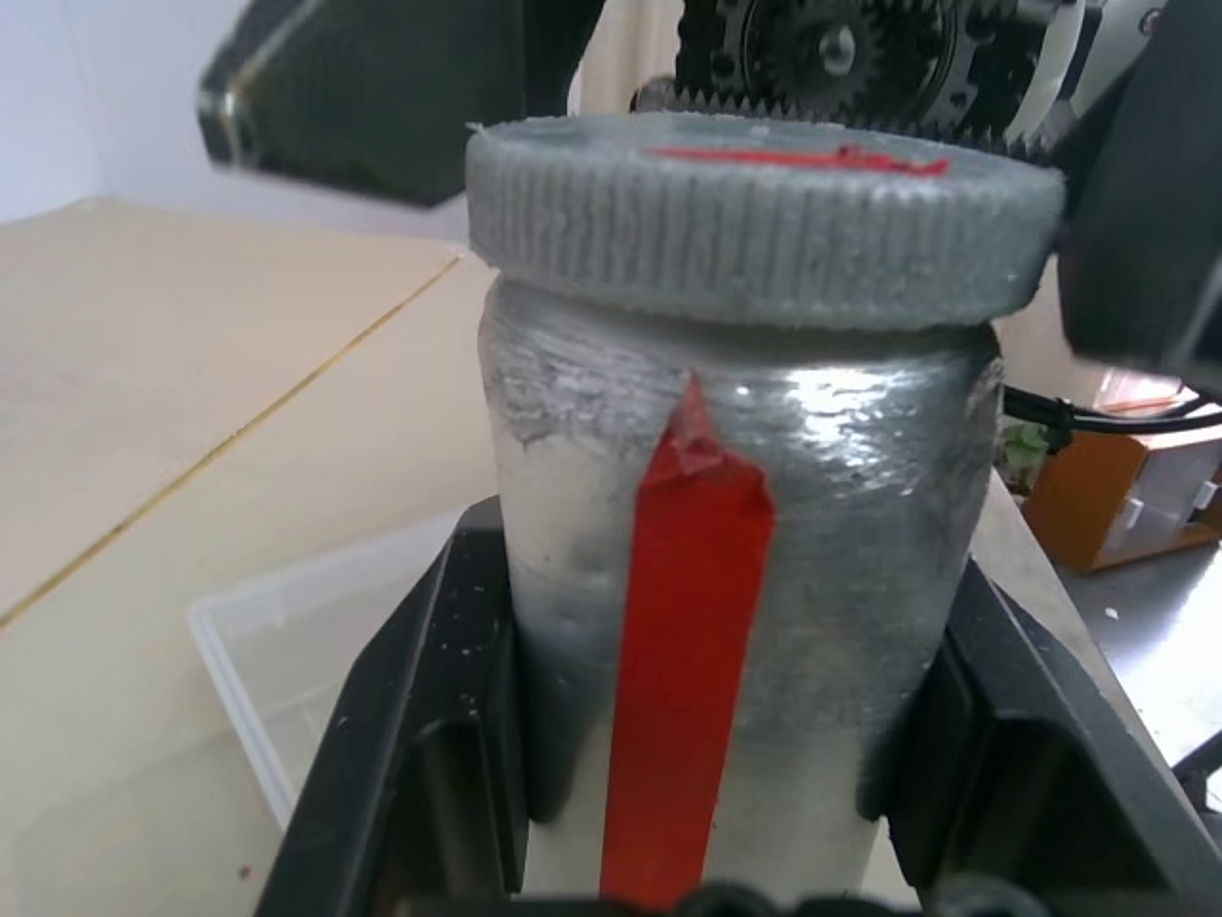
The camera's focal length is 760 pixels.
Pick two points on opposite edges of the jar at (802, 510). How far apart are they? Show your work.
Real size ~ 4.0 cm
Edges: (503, 510), (978, 510)
Size in pixels = 978 - 503 = 475 px
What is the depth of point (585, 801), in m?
0.070
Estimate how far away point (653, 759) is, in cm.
6.3
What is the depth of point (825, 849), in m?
0.072
